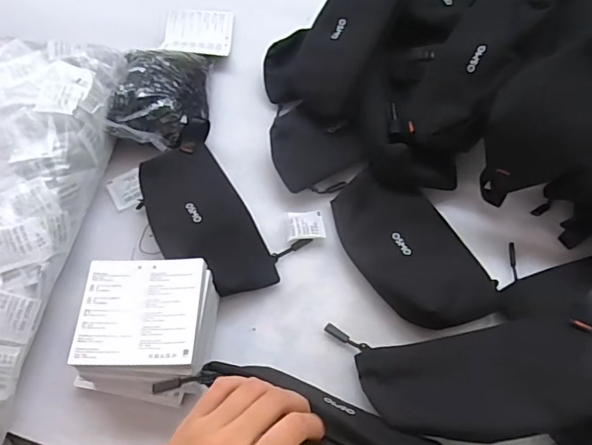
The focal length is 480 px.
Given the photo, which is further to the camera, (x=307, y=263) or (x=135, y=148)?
(x=135, y=148)

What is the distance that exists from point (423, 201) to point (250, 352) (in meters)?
0.230

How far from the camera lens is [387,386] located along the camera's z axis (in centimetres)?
39.9

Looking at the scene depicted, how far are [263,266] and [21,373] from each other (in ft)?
0.781

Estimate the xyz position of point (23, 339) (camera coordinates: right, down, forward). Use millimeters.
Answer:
(-237, 102, 414)

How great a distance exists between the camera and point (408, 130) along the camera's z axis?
493mm

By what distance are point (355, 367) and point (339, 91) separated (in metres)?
0.288

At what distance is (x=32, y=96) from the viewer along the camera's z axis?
1.638ft

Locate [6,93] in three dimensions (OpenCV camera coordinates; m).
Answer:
(-0.307, -0.136, 0.503)

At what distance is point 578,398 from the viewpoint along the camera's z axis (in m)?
0.345

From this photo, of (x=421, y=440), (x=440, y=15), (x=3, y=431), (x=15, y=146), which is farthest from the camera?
(x=440, y=15)

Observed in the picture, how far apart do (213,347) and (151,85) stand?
11.55 inches

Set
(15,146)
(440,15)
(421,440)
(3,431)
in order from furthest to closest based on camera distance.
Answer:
(440,15) → (15,146) → (3,431) → (421,440)

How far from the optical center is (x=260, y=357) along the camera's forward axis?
43.7 centimetres

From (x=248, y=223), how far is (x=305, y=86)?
178mm

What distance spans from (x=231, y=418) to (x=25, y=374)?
25.0cm

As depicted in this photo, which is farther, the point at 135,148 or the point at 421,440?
the point at 135,148

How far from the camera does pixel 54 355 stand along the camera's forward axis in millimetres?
444

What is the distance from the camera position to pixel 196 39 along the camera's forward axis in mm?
647

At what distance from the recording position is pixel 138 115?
0.524 metres

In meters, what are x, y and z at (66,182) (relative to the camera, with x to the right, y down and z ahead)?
(-0.225, -0.039, 0.466)

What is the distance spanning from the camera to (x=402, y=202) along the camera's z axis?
1.602ft

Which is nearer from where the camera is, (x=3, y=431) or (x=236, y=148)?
(x=3, y=431)
